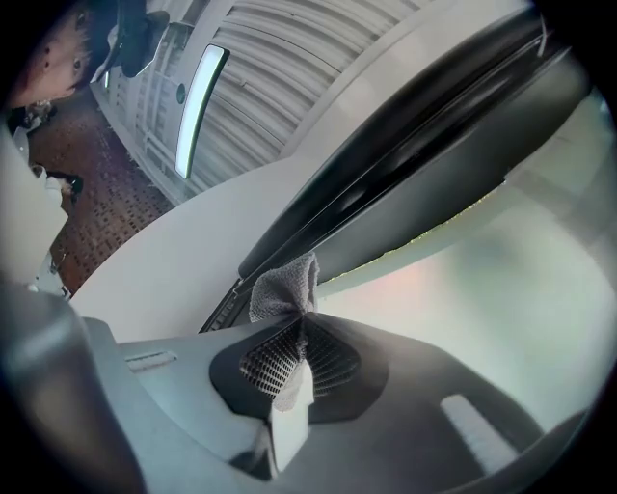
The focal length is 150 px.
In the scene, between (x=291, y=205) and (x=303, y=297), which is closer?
(x=303, y=297)

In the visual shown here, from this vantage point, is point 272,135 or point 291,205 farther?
point 272,135

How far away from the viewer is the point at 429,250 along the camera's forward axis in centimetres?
10.9

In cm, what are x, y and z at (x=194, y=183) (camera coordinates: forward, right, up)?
(151.9, -146.9, 78.5)

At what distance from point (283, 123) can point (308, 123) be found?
268 mm

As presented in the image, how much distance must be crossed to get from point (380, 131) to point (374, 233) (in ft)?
0.292

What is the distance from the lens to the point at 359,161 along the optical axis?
108 millimetres

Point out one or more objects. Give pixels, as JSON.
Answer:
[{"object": "woven cloth", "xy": [284, 287]}]

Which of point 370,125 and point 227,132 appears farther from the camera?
point 227,132

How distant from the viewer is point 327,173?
129 millimetres

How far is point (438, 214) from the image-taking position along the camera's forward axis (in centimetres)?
10.4

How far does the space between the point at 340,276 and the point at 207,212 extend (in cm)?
42.9

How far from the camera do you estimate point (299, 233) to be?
164 mm

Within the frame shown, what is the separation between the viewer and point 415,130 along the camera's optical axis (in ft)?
0.239

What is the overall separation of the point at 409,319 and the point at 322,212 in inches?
4.65

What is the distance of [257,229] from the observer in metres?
0.487

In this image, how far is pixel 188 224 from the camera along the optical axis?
33.9cm

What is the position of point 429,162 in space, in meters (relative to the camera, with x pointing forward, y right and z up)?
(0.079, 0.088, 0.059)
